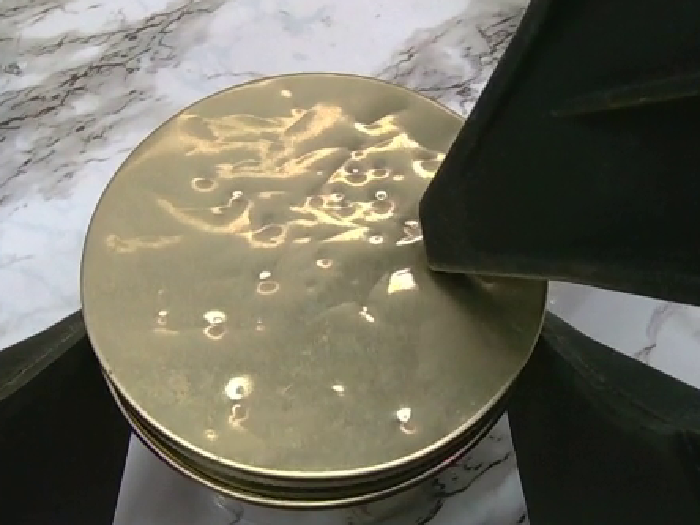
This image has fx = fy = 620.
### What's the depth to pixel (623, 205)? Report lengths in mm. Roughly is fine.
74

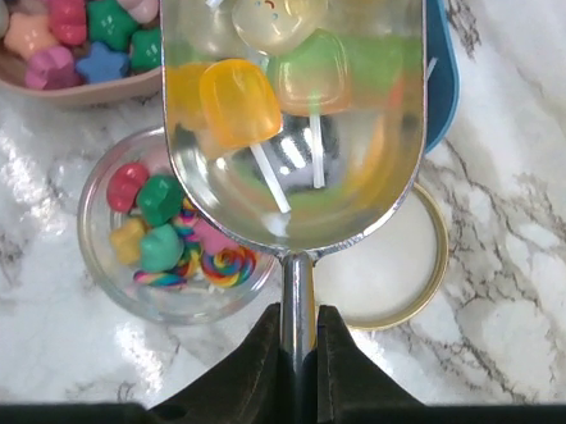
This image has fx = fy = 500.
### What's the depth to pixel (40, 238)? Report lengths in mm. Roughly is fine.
257

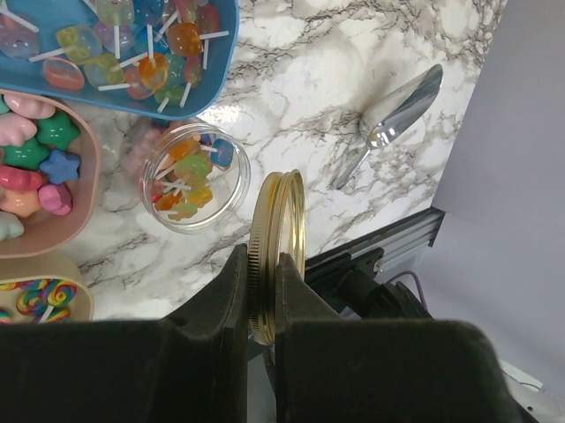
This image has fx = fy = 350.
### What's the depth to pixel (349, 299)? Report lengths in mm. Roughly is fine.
569

